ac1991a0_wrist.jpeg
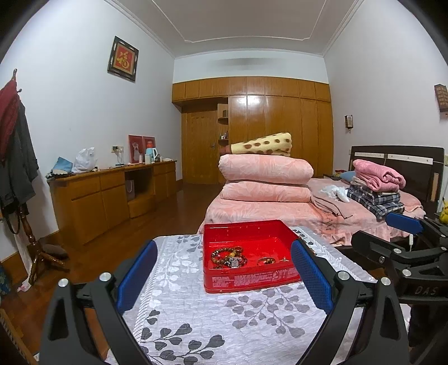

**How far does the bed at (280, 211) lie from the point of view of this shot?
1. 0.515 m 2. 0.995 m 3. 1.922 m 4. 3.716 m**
2.

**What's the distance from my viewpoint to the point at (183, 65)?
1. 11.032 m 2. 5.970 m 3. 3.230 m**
3.

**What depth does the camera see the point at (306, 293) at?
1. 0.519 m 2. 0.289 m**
2.

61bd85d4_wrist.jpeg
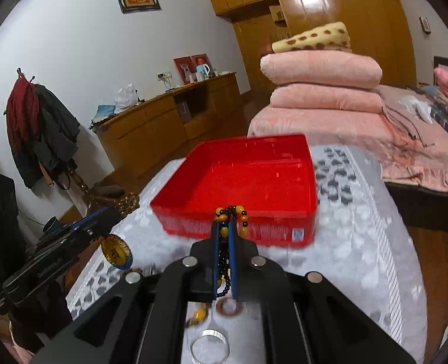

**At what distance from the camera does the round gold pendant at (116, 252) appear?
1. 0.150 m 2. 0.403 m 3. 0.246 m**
1.

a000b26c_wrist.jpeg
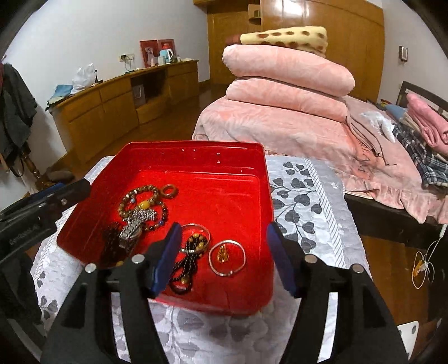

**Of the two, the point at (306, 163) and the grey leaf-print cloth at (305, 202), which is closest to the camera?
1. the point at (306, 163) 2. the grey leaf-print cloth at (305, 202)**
2.

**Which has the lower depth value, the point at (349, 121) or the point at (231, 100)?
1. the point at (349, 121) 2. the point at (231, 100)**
1.

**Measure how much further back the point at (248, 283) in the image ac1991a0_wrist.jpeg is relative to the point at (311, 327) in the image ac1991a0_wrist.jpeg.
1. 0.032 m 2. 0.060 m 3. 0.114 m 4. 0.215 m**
3.

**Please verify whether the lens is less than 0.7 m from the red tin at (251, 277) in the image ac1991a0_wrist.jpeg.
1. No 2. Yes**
2.

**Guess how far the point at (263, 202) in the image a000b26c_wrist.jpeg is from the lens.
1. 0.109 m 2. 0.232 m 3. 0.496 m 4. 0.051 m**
2.

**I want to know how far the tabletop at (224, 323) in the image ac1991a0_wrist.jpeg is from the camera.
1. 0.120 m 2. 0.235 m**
2.

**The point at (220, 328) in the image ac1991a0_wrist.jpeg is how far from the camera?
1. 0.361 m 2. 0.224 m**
2.

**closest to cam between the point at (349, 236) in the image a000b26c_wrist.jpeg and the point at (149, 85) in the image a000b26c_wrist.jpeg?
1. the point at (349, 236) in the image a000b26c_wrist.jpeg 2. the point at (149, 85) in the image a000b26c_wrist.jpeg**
1.

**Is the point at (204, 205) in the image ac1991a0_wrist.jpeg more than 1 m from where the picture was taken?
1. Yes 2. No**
1.

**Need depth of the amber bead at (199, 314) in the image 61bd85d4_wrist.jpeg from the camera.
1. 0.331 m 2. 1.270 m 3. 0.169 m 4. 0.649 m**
3.

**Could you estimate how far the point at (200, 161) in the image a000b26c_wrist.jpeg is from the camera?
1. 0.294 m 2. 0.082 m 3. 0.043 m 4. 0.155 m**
1.

